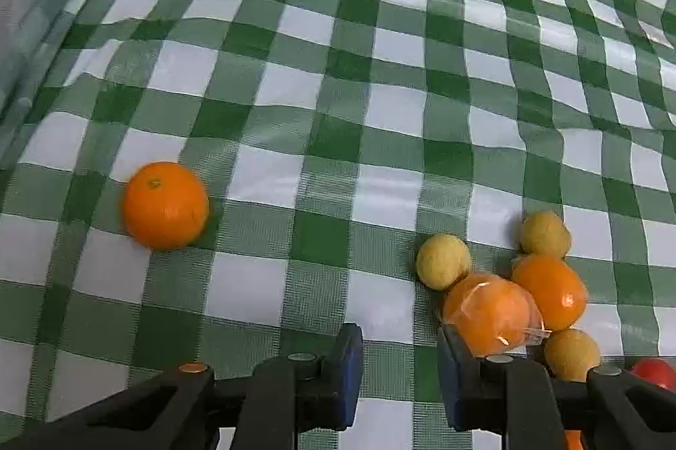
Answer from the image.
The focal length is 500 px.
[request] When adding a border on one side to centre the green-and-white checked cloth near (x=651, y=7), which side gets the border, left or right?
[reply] Right
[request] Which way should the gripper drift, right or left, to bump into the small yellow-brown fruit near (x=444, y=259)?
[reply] Right
